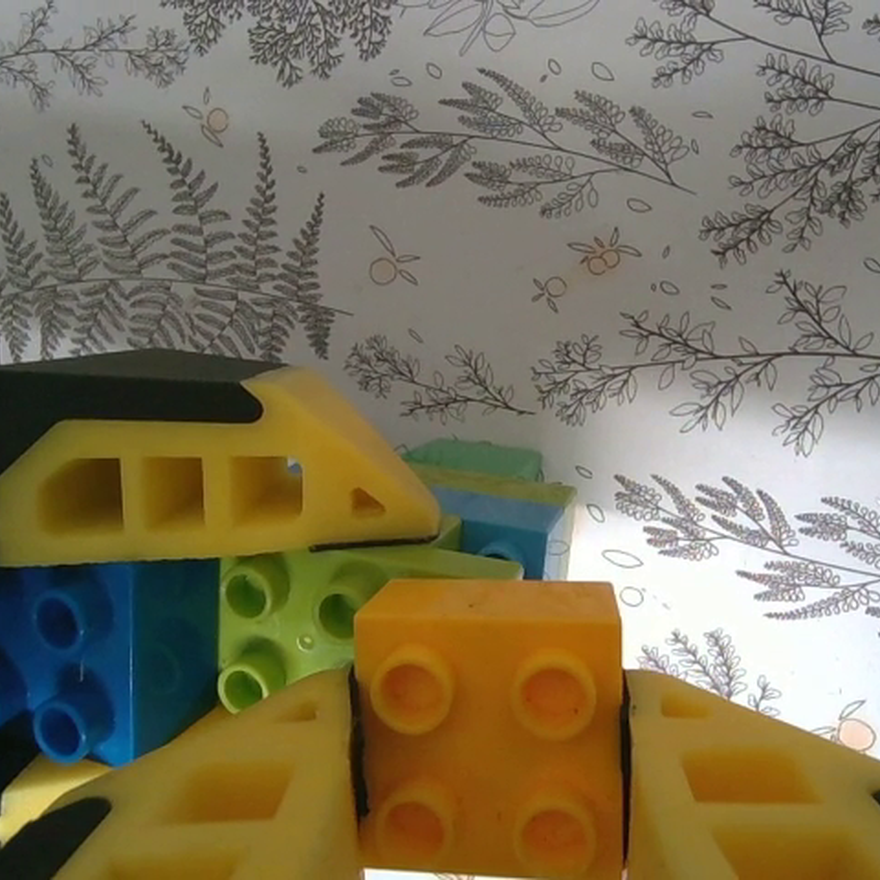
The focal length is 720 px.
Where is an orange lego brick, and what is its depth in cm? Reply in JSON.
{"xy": [488, 679], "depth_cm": 8.2}
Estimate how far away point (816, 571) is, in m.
0.190
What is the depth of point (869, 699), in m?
0.190
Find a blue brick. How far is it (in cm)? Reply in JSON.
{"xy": [94, 655], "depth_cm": 10.2}
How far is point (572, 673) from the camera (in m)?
0.079
